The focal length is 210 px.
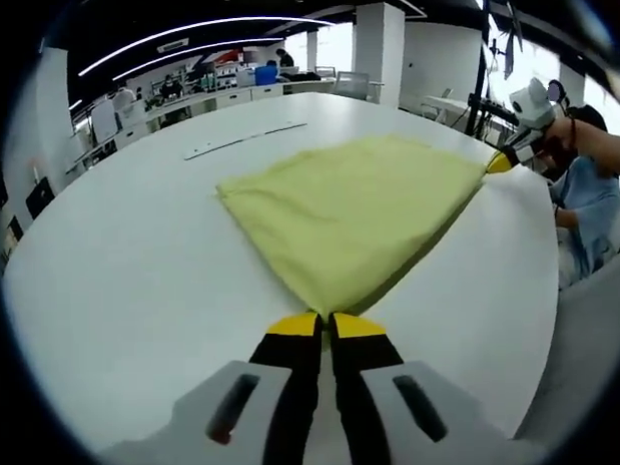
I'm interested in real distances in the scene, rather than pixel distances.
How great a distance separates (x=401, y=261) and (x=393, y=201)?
0.079 meters

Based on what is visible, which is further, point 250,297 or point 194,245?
point 194,245

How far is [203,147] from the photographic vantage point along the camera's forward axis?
38.8 centimetres

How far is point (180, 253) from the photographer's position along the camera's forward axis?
0.177 meters

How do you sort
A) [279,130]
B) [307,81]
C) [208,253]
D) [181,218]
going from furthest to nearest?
[307,81] → [279,130] → [181,218] → [208,253]

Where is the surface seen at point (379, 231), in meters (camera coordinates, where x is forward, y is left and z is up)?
(0.178, -0.060, 0.000)

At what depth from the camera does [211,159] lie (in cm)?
33.6

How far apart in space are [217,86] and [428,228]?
548.5 centimetres

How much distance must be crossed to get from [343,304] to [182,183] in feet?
0.948

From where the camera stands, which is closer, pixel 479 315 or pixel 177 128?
pixel 479 315

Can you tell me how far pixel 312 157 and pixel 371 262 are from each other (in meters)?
0.200

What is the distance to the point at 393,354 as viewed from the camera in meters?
0.070

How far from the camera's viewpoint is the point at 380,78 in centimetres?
315.9

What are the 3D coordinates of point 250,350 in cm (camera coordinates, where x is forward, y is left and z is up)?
(11.6, 3.8, -7.4)

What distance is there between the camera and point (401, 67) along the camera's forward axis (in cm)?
316.6

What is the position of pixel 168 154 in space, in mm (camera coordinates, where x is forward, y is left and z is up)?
(397, 339, 179)

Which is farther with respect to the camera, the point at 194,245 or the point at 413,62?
the point at 413,62

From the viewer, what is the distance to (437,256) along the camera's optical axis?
0.532ft

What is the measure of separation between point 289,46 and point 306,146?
6683 mm

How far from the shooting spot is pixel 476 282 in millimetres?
137

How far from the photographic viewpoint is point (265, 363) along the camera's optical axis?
0.068m

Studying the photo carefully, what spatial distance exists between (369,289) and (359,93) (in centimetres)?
285.2

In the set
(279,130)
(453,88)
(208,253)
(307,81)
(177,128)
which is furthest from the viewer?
(453,88)
